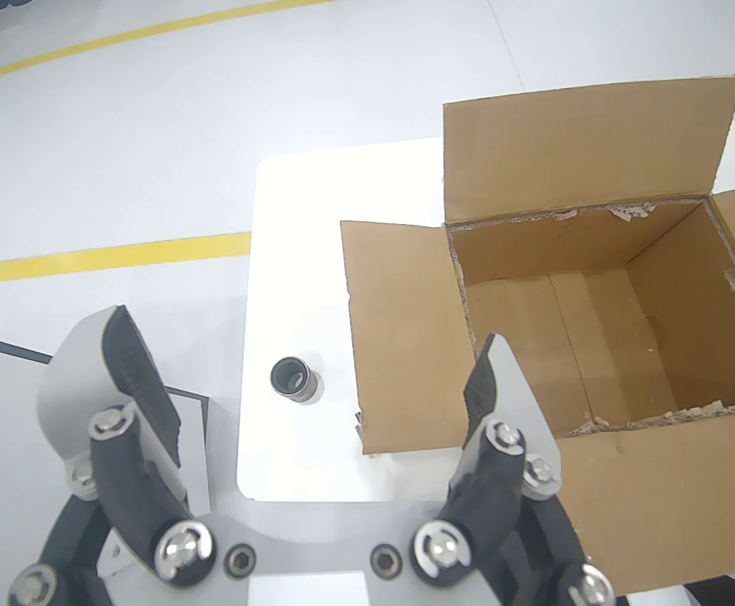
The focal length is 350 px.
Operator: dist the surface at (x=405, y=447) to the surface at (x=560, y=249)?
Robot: Approximately 349 millimetres.
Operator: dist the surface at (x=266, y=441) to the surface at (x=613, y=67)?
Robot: Approximately 2068 millimetres.
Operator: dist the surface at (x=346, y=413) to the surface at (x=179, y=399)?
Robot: Approximately 643 millimetres.
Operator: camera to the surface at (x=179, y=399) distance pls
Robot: 888 millimetres or so.
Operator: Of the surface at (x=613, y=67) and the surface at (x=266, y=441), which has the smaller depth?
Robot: Pretty sure it's the surface at (x=266, y=441).
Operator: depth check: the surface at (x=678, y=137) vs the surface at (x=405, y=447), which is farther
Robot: The surface at (x=678, y=137) is the more distant one.
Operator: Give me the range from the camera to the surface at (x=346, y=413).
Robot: Looks like 482 millimetres.
